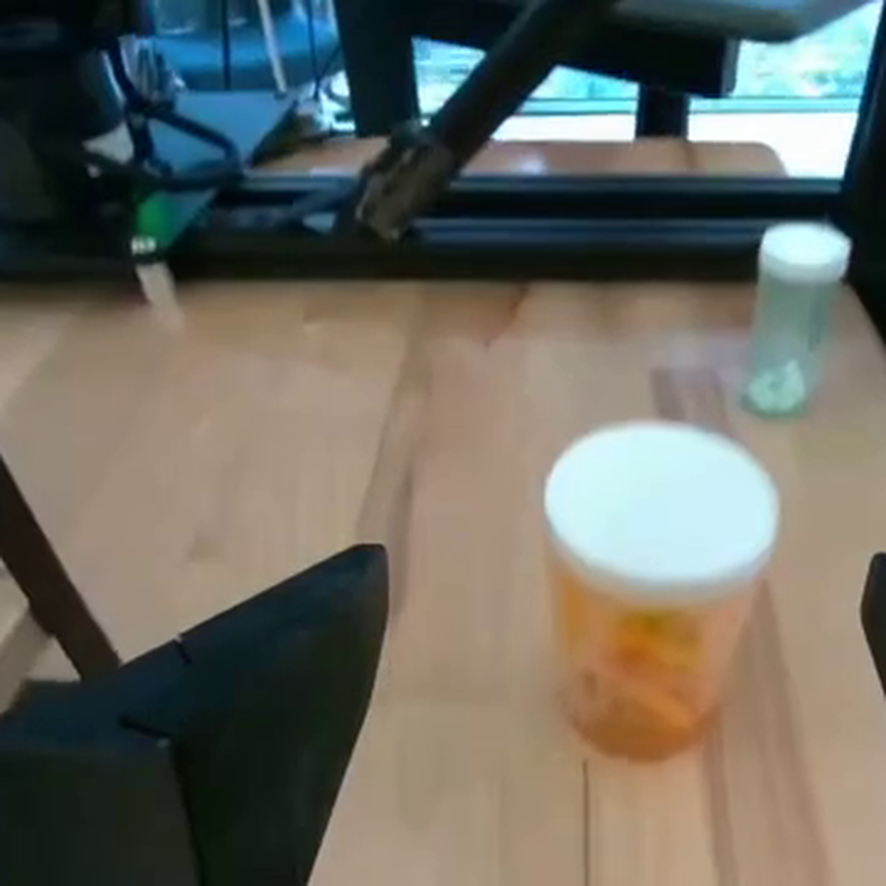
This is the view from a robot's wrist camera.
**Question:** How far forward is the bottle at column 803, row 257, measured from the fingertips along where the gripper points?
**Answer:** About 15.0 cm.

**Question:** How far forward is the white cap at column 660, row 500, measured from the fingertips along where the gripper points?
**Answer:** About 4.6 cm.

**Question:** How far sideways must you move the gripper to be aligned with the white cap at column 660, row 500?
**Answer:** Right by 1.0 cm.

**Question:** gripper has to go left to reach the bottle at column 803, row 257? Write 1 for yes and 0 for no.
**Answer:** 0

**Question:** Looking at the wrist camera feed, what's the up/down separation between the bottle at column 803, row 257 and the gripper's pointing line?
**Answer:** Up by 2.8 cm.

